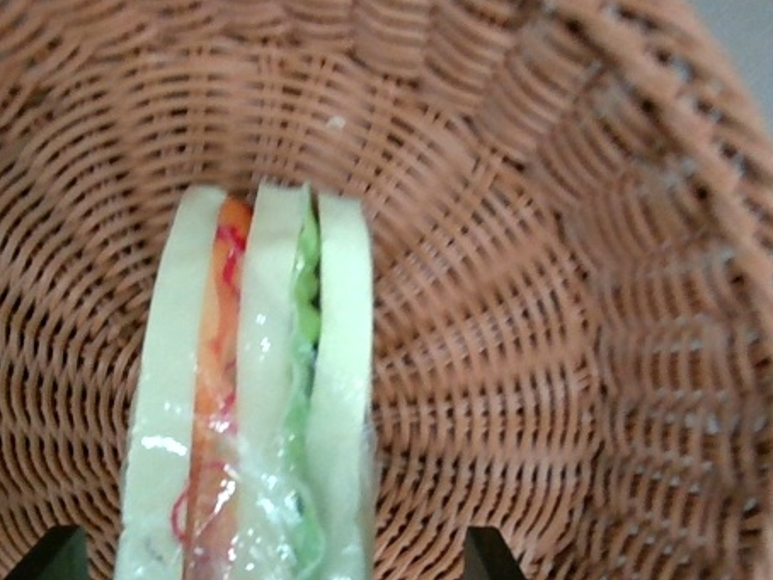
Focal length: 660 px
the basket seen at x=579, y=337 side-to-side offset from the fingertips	8 centimetres right.
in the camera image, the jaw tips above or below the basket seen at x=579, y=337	Below.
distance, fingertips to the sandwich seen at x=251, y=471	3 centimetres.
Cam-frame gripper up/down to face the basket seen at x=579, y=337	Up.
